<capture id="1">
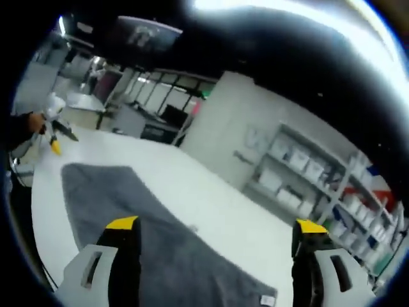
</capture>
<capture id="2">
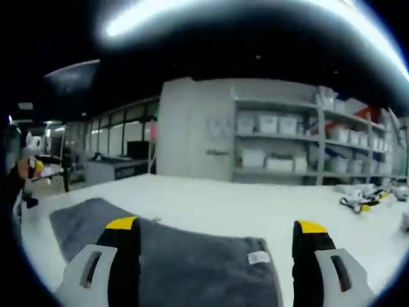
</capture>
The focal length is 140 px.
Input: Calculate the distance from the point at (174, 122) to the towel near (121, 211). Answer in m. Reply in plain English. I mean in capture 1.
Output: About 3.80 m, straight-line.
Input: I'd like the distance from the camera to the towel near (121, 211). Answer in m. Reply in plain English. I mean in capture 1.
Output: It's about 0.29 m away.
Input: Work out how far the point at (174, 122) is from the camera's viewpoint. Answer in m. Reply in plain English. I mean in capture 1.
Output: It's 3.76 m away.
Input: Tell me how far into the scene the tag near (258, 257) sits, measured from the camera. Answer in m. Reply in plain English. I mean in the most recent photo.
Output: Around 0.23 m.
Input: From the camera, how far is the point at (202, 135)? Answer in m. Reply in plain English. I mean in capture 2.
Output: Its depth is about 2.76 m.
